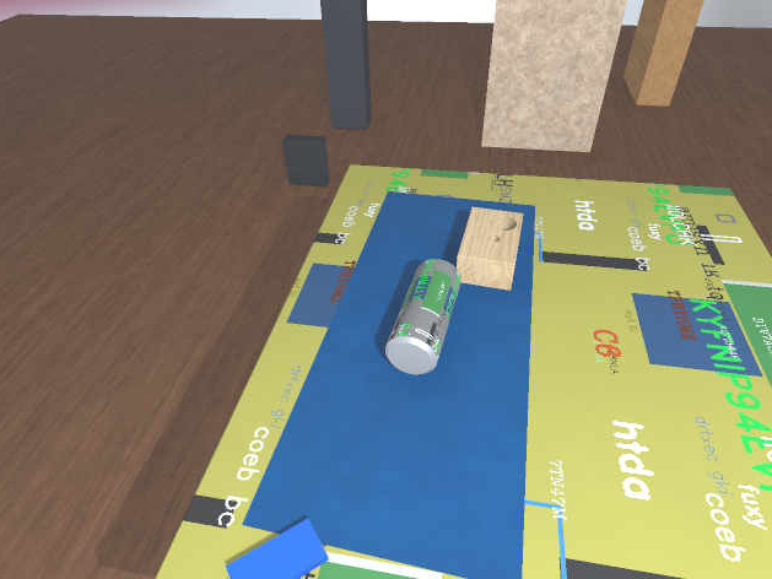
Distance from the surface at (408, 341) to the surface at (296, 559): 208 mm
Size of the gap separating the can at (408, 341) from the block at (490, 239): 25 mm
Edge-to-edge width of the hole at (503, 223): 33 mm
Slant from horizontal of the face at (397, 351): 89°
